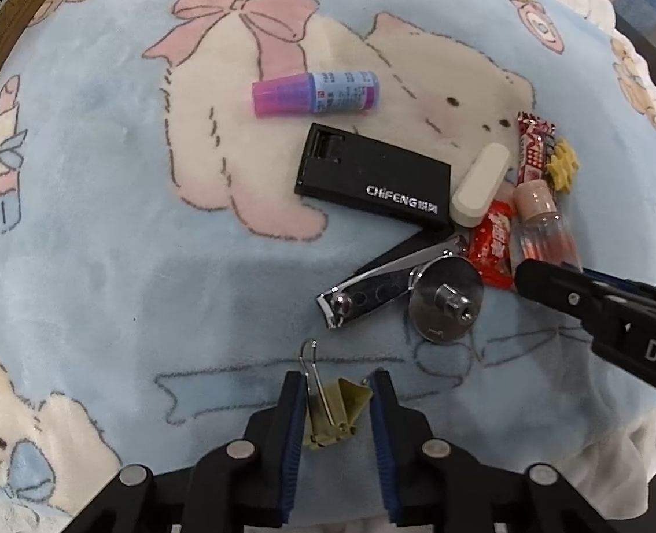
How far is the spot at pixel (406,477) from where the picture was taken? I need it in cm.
6.6 cm
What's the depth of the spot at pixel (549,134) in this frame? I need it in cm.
17.6 cm
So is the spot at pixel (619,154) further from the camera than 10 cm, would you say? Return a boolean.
True
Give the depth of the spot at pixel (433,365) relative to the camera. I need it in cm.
14.2 cm
